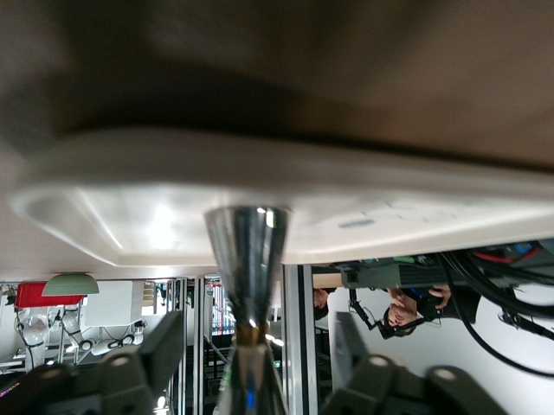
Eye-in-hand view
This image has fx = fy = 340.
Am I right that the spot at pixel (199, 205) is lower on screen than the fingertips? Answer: No.
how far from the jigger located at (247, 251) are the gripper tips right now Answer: The fingertips are 5.4 cm from the jigger located at (247, 251).
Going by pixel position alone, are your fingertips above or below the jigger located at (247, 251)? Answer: The fingertips appear below the jigger located at (247, 251) in the picture.
